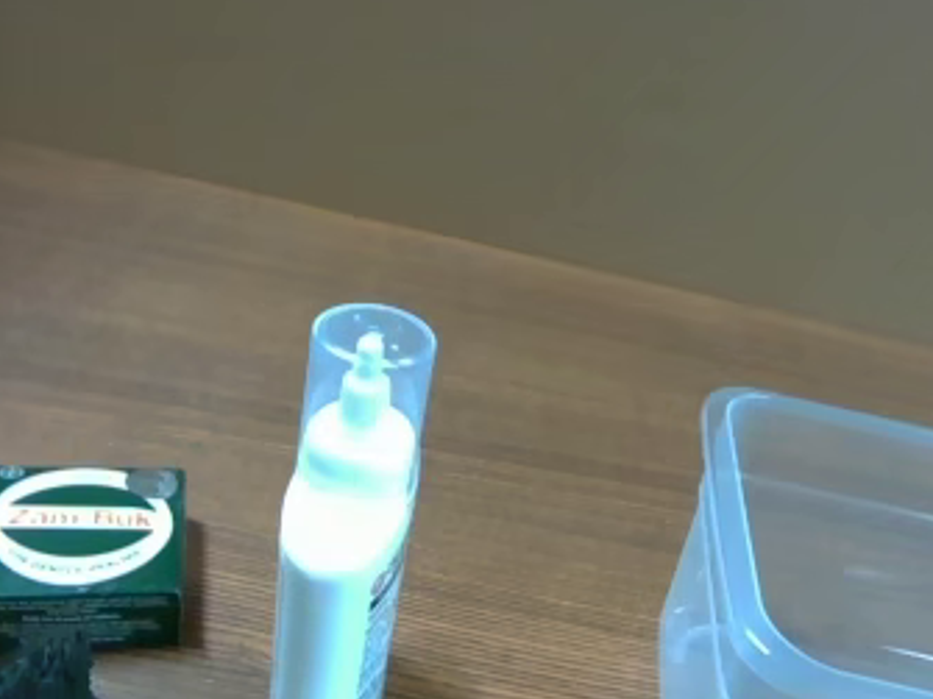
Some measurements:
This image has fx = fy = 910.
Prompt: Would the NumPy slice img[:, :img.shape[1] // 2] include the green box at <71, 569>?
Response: Yes

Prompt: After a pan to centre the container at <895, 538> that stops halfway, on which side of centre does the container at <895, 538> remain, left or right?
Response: Right

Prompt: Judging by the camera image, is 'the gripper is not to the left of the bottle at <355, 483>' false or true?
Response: True

